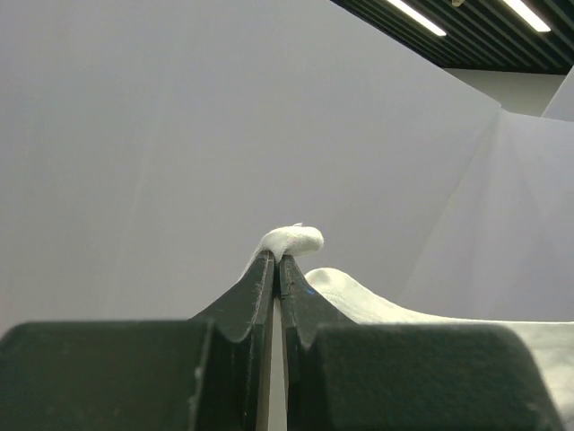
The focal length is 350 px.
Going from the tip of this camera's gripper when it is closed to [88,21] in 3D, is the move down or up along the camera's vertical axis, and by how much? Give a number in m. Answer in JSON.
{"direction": "up", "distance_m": 0.333}

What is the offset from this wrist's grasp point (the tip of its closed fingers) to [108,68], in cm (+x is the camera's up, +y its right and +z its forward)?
(27.3, -29.0, 44.3)

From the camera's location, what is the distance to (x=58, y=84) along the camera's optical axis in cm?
57.4

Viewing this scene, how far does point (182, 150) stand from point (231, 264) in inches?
11.55

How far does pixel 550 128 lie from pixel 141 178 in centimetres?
94.1

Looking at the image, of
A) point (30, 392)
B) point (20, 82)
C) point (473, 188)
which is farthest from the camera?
point (473, 188)

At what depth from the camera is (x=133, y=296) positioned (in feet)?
2.535

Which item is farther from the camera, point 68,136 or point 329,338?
point 68,136

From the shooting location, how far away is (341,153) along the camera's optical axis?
834 mm

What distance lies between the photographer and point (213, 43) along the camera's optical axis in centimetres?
64.0

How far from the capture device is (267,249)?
0.481 feet

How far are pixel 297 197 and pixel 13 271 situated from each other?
59.3 cm

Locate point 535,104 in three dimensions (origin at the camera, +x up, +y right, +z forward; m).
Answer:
(1.230, 2.762, 3.748)

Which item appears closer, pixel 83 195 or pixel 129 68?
pixel 129 68

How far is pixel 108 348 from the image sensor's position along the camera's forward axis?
0.032m

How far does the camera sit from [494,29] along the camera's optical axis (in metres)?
3.386

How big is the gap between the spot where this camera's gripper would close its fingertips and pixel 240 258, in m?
0.702

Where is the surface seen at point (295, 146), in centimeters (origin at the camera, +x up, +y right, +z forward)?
(16.0, 3.5, 78.3)

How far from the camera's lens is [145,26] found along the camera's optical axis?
589 millimetres

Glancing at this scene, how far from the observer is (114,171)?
2.166 feet

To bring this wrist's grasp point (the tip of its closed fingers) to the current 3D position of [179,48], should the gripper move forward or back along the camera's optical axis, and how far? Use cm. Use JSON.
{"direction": "forward", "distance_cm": 47.2}

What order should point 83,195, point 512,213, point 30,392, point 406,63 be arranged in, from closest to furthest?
point 30,392
point 83,195
point 406,63
point 512,213

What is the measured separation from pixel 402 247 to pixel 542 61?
3.854 m

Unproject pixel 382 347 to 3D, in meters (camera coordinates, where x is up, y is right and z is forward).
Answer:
(-0.012, 0.010, 0.032)

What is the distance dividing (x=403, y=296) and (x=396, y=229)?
238mm

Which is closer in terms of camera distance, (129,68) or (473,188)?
(129,68)

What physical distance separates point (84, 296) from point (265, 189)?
0.447m
